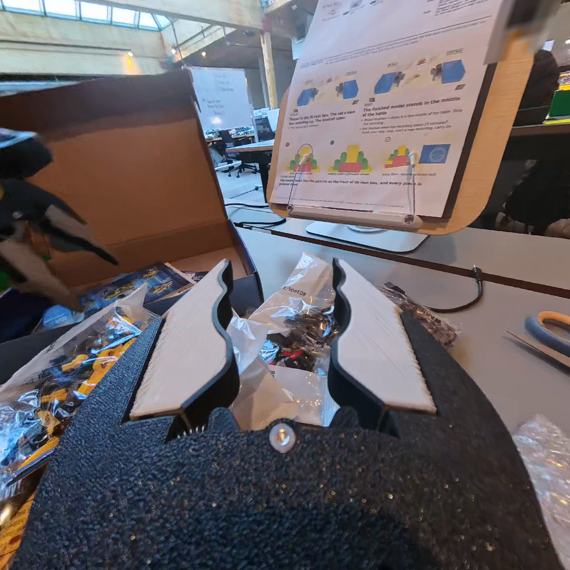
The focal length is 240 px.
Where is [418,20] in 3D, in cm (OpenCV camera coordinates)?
(18.1, -35.8, 32.4)

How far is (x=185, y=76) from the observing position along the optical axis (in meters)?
0.398

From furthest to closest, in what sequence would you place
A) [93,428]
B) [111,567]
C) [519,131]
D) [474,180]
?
[519,131] > [474,180] > [93,428] > [111,567]

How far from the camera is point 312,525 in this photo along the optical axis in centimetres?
4.0

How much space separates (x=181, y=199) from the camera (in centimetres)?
45.1

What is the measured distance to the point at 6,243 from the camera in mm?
238

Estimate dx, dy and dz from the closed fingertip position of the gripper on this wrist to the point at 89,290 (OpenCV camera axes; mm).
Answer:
(-334, 23, 257)

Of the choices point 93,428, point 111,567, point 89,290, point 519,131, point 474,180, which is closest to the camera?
point 111,567

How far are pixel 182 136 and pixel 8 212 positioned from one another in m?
0.304

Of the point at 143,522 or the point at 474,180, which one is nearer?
the point at 143,522

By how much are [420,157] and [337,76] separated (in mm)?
194

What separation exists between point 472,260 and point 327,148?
0.921ft

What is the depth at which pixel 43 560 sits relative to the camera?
39 mm

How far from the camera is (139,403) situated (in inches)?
2.44

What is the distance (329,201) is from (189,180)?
270 millimetres

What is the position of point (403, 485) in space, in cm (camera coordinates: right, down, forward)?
(2.2, 3.8, 4.5)

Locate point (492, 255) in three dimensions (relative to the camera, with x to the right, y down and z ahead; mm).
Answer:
(310, -45, 357)

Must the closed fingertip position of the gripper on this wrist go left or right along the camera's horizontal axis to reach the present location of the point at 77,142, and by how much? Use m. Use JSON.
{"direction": "left", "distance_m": 0.358}

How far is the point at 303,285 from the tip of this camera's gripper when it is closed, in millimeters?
124

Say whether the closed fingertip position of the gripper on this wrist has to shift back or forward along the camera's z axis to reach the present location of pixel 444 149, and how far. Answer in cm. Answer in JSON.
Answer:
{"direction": "forward", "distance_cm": 15.3}

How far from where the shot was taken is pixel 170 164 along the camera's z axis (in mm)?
447

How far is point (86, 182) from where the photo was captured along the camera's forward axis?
418 mm

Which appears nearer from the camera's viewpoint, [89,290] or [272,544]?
[272,544]

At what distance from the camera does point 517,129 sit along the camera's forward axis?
1037mm

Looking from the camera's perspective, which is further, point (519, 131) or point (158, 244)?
point (519, 131)

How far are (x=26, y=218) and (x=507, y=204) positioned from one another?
7.565ft

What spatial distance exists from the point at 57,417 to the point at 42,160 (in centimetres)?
21.5
